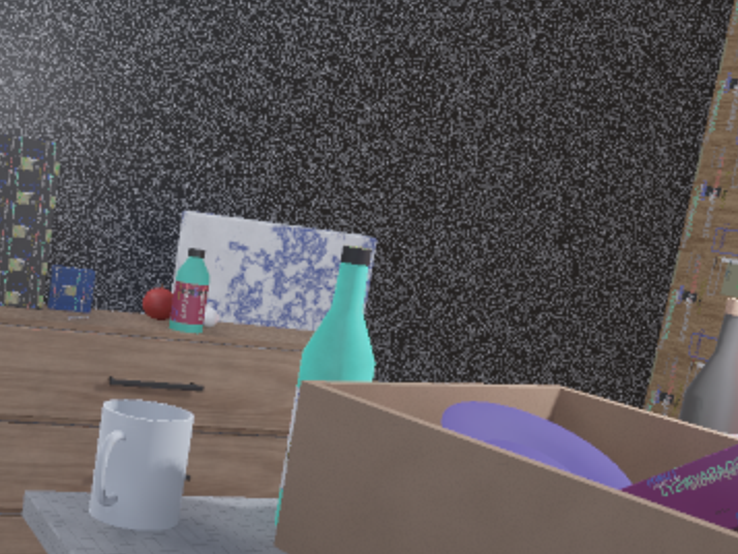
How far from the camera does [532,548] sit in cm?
93.2

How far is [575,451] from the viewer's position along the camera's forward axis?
123.5 centimetres

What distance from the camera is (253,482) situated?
2146 mm

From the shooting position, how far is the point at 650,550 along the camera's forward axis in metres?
0.858

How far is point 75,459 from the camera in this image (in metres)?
1.975

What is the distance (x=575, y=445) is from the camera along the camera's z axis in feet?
4.076

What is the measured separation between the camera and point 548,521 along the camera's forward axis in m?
0.923
